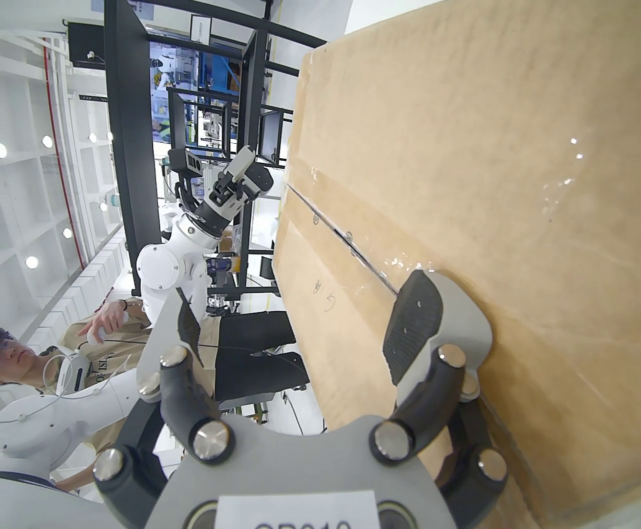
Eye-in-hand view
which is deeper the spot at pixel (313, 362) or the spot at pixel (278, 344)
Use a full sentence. Seen from the camera, of the spot at pixel (313, 362) and the spot at pixel (278, 344) the further one is the spot at pixel (278, 344).
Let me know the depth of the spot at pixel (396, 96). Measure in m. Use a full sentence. Along the camera's viewing axis, the spot at pixel (396, 96) is 0.109m out.
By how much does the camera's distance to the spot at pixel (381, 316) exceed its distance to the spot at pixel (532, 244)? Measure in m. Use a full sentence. The front-to-back separation from the spot at pixel (532, 244) back to the spot at pixel (381, 316) is 0.058m.
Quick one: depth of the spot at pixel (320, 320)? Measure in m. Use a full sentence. The distance between the lens and the spot at pixel (320, 320) is 0.187m.
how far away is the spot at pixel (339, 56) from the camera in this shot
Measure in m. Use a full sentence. Looking through the camera, the spot at pixel (339, 56) is about 0.151m away.
